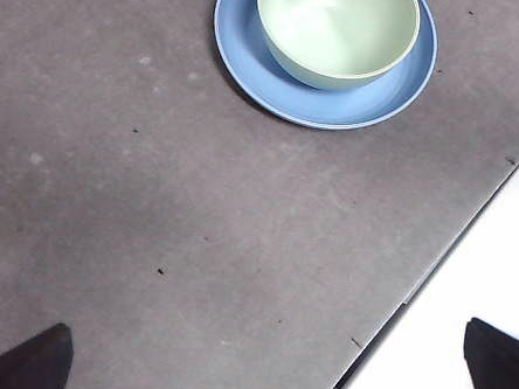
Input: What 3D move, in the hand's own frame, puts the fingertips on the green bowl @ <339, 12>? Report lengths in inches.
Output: 2.5 in right, then 2.7 in up, then 16.7 in forward
